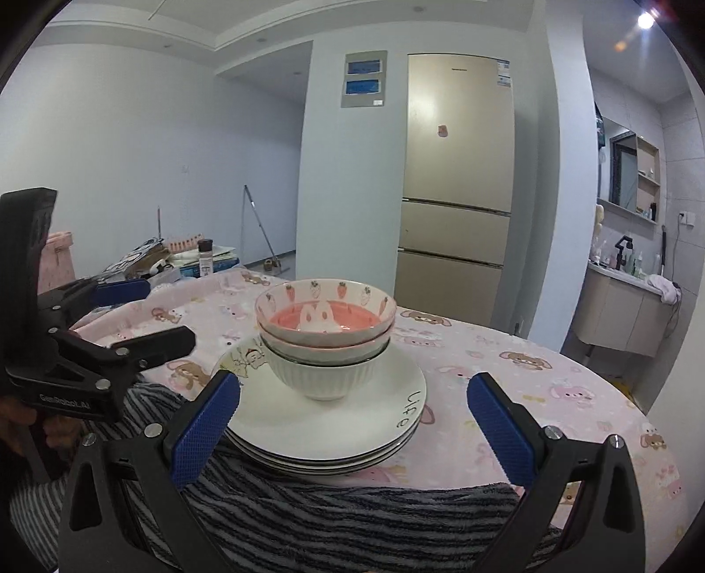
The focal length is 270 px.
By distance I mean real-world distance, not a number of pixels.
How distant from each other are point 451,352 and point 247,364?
29.7 cm

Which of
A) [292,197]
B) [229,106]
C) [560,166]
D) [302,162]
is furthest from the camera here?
[292,197]

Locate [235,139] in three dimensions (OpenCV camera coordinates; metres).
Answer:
(-1.336, -1.801, 2.562)

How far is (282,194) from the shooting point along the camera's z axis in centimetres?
357.0

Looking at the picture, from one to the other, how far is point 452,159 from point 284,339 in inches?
47.75

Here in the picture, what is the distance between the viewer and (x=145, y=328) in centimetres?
36.6

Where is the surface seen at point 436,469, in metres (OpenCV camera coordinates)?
(0.075, 0.154, 0.194)

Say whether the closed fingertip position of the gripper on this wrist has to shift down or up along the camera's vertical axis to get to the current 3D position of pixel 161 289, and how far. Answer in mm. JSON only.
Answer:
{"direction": "up", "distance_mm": 47}

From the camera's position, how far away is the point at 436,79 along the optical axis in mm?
955

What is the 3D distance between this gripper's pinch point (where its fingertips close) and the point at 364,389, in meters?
0.170

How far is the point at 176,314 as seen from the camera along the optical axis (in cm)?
43.0

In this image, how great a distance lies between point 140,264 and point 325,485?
0.638 metres

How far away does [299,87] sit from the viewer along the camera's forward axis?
2.693 metres

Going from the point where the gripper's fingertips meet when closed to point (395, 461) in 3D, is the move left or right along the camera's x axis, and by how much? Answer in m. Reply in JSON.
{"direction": "right", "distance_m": 0.038}

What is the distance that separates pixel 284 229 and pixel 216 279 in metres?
3.432

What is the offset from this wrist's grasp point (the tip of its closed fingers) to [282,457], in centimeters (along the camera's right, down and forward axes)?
(-4.6, 7.1, 2.2)

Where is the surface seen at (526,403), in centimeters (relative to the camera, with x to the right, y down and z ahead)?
(22.3, 13.9, 27.1)

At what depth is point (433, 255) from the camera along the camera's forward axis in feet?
4.095

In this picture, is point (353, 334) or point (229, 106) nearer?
point (353, 334)

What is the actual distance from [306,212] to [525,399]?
2002 millimetres

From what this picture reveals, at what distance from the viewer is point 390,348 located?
31.0 centimetres

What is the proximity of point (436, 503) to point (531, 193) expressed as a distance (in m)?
1.845

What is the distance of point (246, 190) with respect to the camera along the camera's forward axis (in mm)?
2981

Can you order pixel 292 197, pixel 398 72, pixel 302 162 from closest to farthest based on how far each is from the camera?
pixel 398 72 → pixel 302 162 → pixel 292 197

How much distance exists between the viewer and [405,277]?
1.338m

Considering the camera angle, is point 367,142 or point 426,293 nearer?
point 426,293

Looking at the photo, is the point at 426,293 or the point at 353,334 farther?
the point at 426,293
